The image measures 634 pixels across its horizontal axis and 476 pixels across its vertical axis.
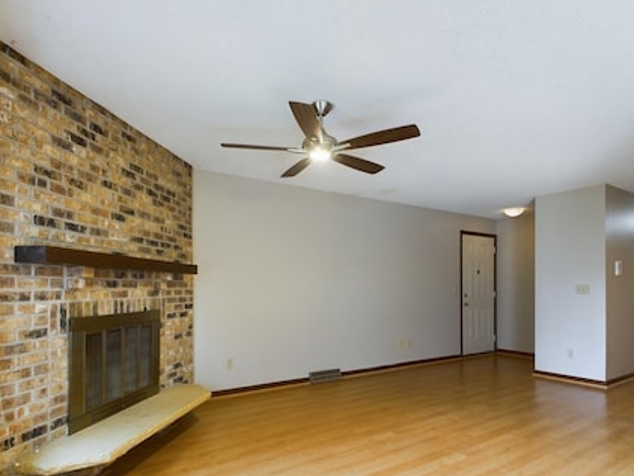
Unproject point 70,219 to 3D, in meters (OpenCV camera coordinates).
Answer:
(-1.49, -0.10, 2.42)

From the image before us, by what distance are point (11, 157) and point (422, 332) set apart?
18.2 feet

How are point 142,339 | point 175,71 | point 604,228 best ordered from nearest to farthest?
point 175,71 → point 142,339 → point 604,228

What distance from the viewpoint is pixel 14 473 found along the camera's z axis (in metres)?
1.94

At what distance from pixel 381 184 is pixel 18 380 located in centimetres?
404

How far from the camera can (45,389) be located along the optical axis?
7.09 ft

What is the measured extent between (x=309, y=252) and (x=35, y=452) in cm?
349

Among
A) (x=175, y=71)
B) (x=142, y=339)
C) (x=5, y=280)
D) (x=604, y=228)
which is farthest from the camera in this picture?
(x=604, y=228)

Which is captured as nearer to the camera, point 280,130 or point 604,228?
point 280,130

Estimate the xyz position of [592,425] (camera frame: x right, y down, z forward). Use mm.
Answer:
(2363, 1628, 3456)

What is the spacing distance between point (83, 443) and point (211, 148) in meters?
2.51

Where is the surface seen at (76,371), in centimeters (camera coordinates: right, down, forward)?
(-148, 82, 236)

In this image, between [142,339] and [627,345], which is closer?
[142,339]

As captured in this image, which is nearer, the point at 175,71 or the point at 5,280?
the point at 5,280

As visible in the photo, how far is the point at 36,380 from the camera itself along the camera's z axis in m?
2.11

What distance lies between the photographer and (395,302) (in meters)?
5.94

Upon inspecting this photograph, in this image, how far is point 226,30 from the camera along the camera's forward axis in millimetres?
2048

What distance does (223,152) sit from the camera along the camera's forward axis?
3.82m

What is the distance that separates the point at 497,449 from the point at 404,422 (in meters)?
0.82

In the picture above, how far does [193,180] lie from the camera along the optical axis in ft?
13.9

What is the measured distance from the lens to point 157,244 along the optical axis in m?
3.46

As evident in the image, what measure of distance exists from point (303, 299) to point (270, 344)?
0.70 meters

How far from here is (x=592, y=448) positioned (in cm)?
297
